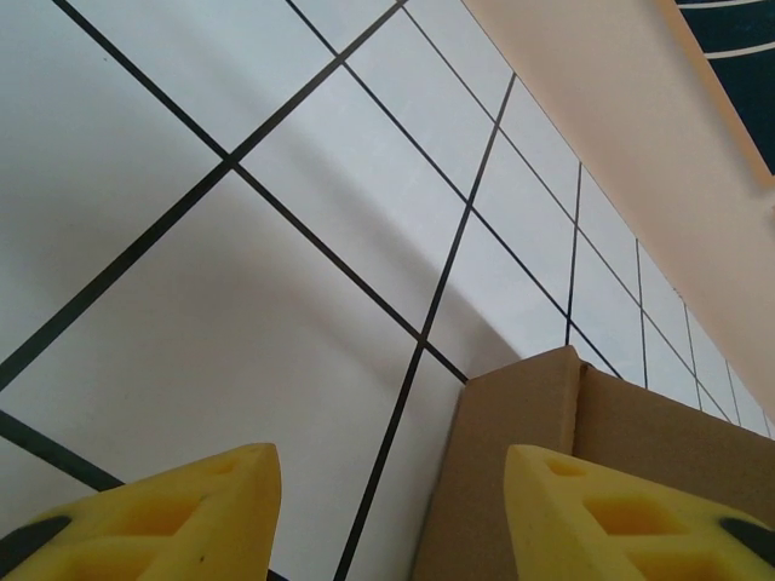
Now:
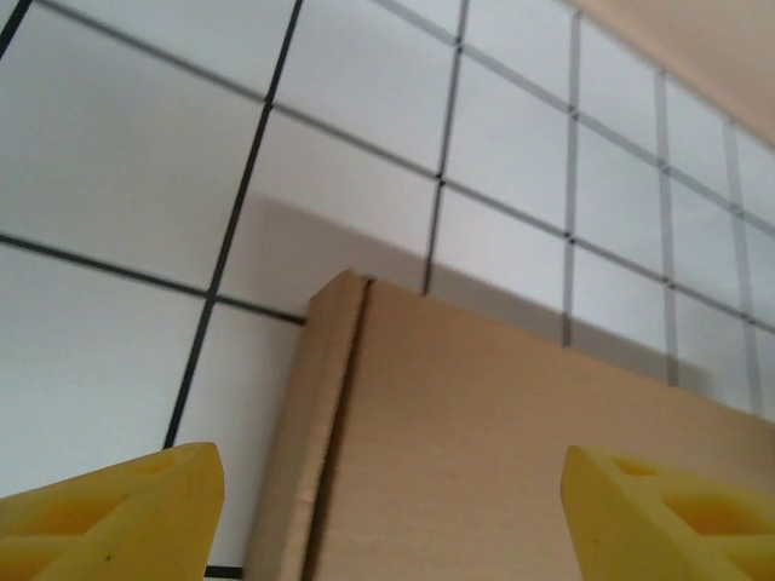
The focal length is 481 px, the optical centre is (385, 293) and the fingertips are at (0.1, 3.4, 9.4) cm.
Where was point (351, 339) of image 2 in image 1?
[575, 413]
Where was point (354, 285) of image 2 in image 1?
[575, 363]
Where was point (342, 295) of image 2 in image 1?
[565, 368]
